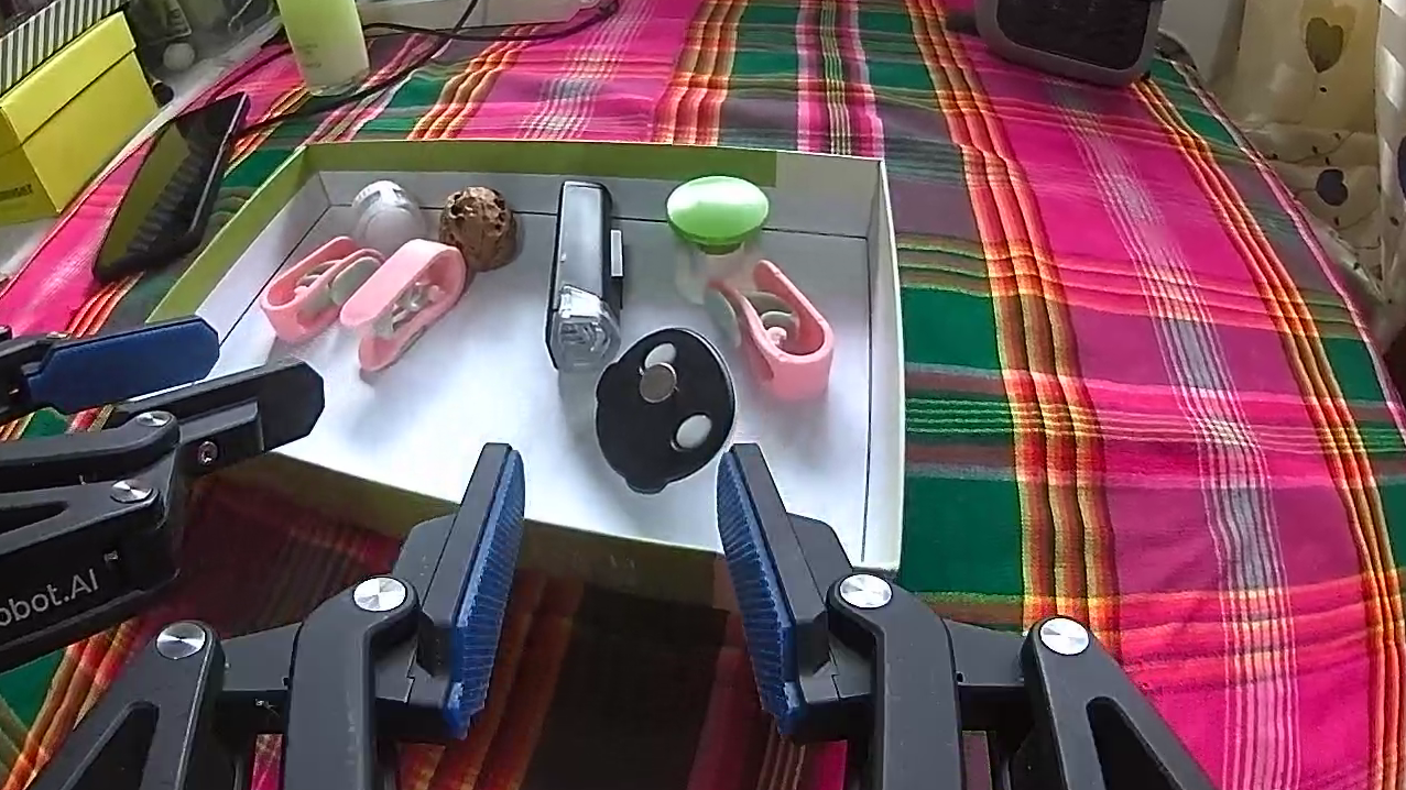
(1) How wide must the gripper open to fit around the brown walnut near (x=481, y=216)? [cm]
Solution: 2.4cm
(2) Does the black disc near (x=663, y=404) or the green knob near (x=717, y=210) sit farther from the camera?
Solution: the green knob
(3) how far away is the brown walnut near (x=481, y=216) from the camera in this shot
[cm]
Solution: 23.4cm
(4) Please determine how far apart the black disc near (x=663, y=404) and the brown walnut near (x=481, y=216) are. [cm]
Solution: 10.0cm
